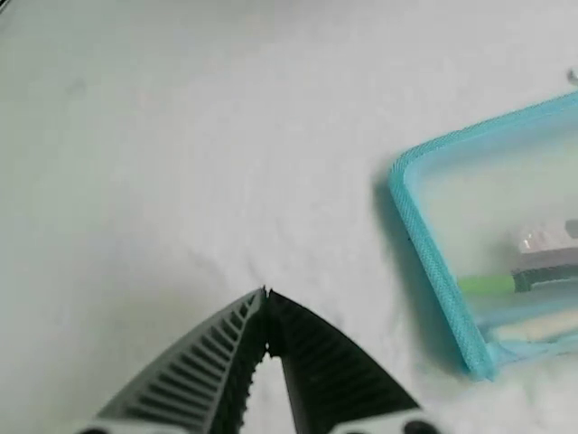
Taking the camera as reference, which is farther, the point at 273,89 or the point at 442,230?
the point at 273,89

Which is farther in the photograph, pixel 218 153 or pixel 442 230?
pixel 218 153

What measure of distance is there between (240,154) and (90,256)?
0.112 metres

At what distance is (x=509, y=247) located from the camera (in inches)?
7.72

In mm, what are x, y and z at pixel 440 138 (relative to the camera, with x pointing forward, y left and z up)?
(216, -80, 43)

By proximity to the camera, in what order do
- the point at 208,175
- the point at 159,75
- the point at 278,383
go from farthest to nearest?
the point at 159,75, the point at 208,175, the point at 278,383

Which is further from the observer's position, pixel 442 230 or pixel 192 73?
pixel 192 73

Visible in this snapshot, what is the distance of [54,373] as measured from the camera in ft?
0.738

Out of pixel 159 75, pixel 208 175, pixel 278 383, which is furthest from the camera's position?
pixel 159 75

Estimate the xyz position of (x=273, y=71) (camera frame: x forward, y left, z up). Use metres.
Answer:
(0.281, 0.011, 0.101)

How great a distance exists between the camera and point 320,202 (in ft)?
0.753

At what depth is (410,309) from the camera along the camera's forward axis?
0.195m

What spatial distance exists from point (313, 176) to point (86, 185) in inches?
6.20

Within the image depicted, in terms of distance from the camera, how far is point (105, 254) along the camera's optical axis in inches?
9.86

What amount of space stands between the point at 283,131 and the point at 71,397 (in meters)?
0.191

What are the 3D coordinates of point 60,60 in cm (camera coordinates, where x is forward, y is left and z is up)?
(35.0, 19.5, 13.6)

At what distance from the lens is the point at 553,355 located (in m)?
0.175

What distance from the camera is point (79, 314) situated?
23.7cm

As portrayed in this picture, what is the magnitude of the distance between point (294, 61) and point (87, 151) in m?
0.160

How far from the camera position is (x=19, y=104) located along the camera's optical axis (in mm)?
339

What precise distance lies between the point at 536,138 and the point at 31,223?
12.30 inches

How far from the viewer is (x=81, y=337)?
23.0 centimetres

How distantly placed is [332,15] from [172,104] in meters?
0.130
